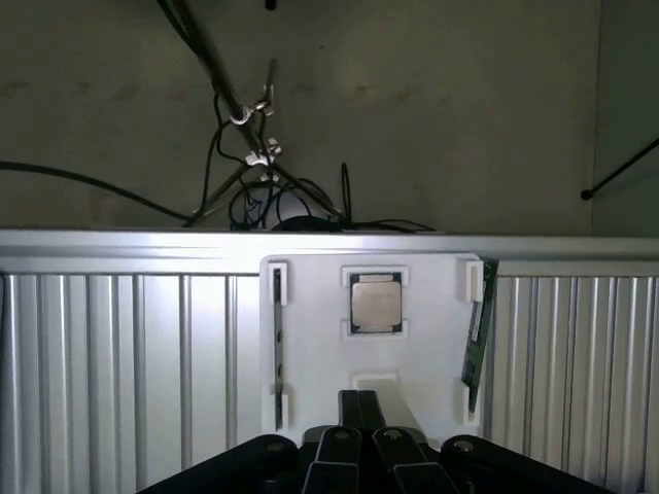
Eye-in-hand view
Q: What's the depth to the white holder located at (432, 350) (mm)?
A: 366 mm
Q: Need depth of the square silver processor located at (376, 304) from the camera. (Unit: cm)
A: 34.6 cm
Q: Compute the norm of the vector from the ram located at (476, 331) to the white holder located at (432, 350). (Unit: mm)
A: 42 mm
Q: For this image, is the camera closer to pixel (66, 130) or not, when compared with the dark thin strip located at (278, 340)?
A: nope
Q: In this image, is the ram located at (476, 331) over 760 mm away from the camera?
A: nope
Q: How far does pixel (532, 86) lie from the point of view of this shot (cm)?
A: 127.6 cm
